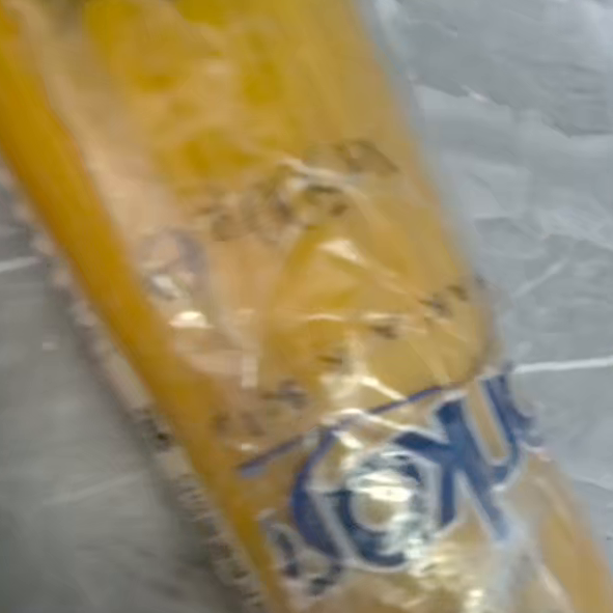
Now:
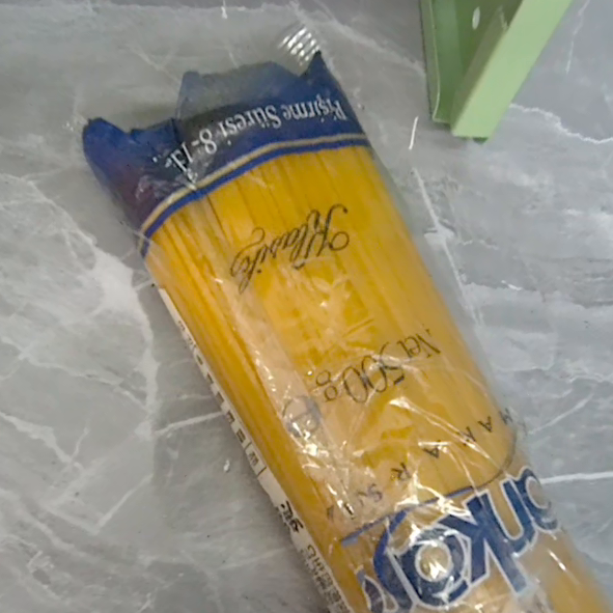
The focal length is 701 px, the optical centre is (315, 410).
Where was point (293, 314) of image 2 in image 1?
[157, 82]
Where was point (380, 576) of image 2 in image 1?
[298, 523]
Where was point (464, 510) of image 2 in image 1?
[429, 423]
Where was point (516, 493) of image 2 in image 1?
[498, 395]
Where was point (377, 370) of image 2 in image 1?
[301, 192]
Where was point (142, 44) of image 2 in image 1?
out of view
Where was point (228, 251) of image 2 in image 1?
out of view
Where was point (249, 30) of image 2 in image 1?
out of view
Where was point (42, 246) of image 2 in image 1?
out of view
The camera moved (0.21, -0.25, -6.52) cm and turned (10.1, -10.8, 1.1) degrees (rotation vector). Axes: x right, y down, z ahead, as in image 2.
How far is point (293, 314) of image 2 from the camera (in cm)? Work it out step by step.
Match in image 1: (157, 82)
Lens distortion: small, but non-square pixels can throw off triangulation
Depth ≈ 17.1 cm
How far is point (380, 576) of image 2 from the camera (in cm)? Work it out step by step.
Match in image 1: (298, 523)
Lens distortion: small, but non-square pixels can throw off triangulation
Depth ≈ 16.5 cm
